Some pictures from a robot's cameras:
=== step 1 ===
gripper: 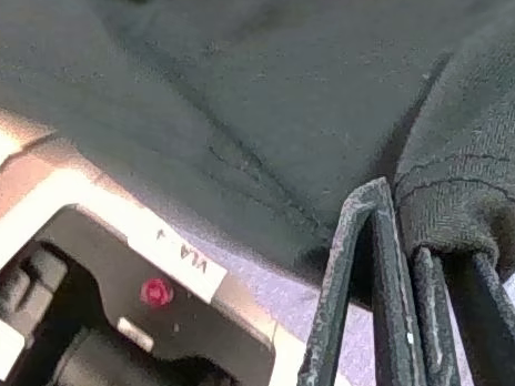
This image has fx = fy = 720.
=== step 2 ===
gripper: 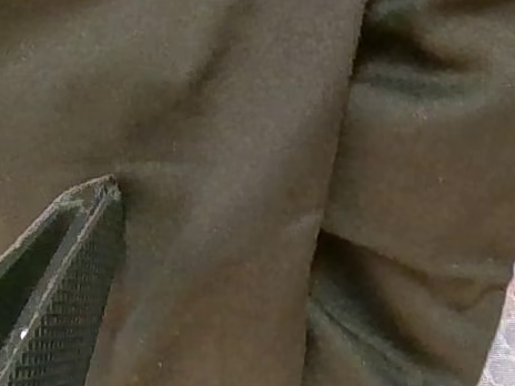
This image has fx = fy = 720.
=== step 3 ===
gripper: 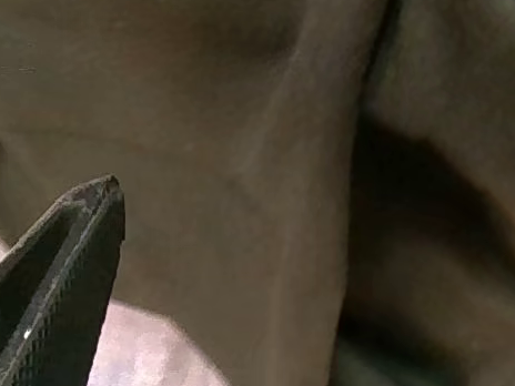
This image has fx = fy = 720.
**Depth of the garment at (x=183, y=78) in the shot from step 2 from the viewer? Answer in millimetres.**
approx. 132 mm

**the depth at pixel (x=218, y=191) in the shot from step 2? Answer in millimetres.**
approx. 133 mm

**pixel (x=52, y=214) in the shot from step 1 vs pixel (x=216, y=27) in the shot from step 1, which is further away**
pixel (x=52, y=214) in the shot from step 1

